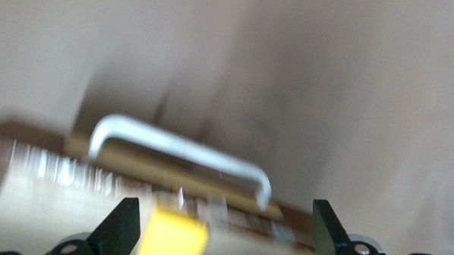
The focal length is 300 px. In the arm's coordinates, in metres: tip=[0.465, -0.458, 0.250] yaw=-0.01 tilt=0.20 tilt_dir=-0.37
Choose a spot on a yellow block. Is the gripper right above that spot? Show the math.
Yellow block: pixel (174, 240)
Going straight down, the gripper lands at: (204, 112)
Offset right in the picture: about -0.037 m
Offset up in the picture: about -0.071 m
Picture right, in the arm's axes = (cos(yaw), sin(yaw)) = (cos(-0.01), sin(-0.01)) = (1.000, -0.010)
Picture up, in the arm's axes = (-sin(yaw), cos(yaw)) = (0.010, 1.000)
Move = offset right * picture right + offset up * picture up = -0.037 * (1.000, -0.010) + (-0.071) * (0.010, 1.000) = (-0.038, -0.071) m
New position = tip + move = (0.465, -0.458) + (-0.038, -0.071) = (0.427, -0.529) m
Distance to move = sqrt((-0.038)^2 + (-0.071)^2) = 0.081 m
Lined up (within 0.02 m)? 0.081 >= 0.02, so no
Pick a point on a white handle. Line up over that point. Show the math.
White handle: pixel (118, 126)
Going straight down, the gripper lands at: (204, 112)
Offset right in the picture: about -0.093 m
Offset up in the picture: about 0.010 m (measured parallel to the ground, though from here the point appears below the landing spot)
Picture right, in the arm's axes = (cos(yaw), sin(yaw)) = (cos(-0.01), sin(-0.01)) = (1.000, -0.010)
Picture up, in the arm's axes = (-sin(yaw), cos(yaw)) = (0.010, 1.000)
Move = offset right * picture right + offset up * picture up = -0.093 * (1.000, -0.010) + 0.010 * (0.010, 1.000) = (-0.093, 0.011) m
New position = tip + move = (0.465, -0.458) + (-0.093, 0.011) = (0.372, -0.447) m
Distance to move = sqrt((-0.093)^2 + 0.011^2) = 0.094 m
Already lined up (within 0.02 m)? 0.094 >= 0.02, so no
